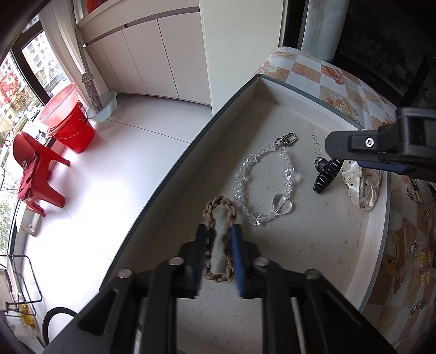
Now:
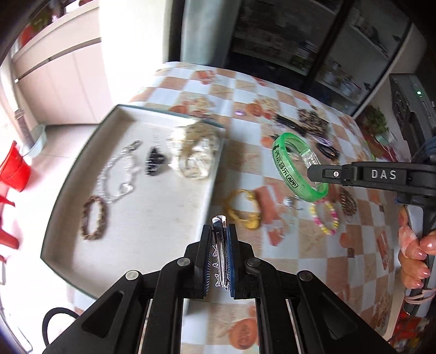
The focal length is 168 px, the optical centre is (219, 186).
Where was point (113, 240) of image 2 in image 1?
hidden
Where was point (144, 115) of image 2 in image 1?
[294, 101]
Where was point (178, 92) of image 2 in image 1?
[318, 85]
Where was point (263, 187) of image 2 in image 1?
[401, 228]
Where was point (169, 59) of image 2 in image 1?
[283, 43]
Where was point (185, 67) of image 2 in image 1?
[310, 58]
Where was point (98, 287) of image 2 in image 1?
[201, 339]
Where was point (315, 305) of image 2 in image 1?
on the gripper
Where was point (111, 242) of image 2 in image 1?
hidden
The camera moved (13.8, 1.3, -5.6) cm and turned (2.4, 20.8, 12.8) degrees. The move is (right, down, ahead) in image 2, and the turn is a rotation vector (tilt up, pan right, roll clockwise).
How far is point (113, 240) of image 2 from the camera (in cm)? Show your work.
Same point in image 1: hidden, so can't triangulate
Estimated depth ≈ 17.9 cm
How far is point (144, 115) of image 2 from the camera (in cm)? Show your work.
Same point in image 1: (294, 101)
Lens distortion: too large to triangulate
Estimated depth ≈ 26.2 cm
